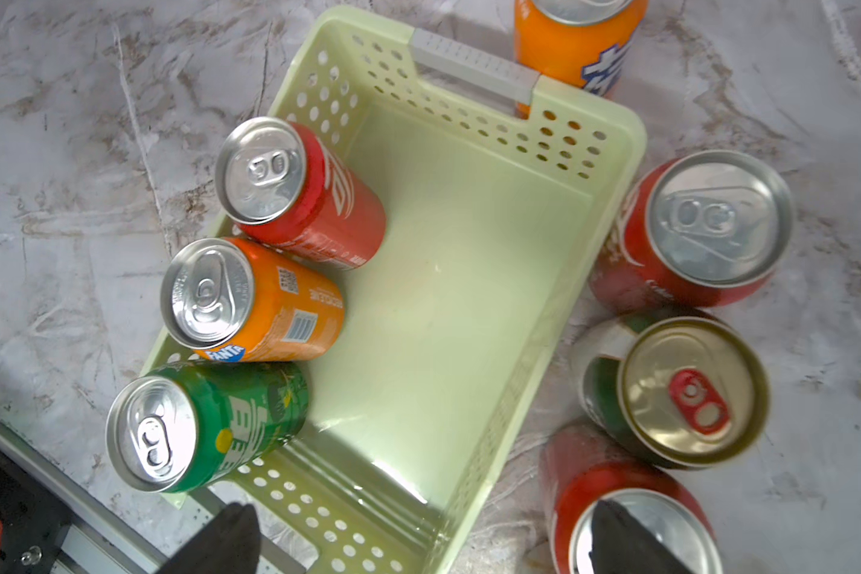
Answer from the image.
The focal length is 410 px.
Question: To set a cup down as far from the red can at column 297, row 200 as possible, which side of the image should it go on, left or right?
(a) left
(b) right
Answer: (b)

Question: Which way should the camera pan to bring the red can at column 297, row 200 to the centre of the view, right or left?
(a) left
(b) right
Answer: (a)

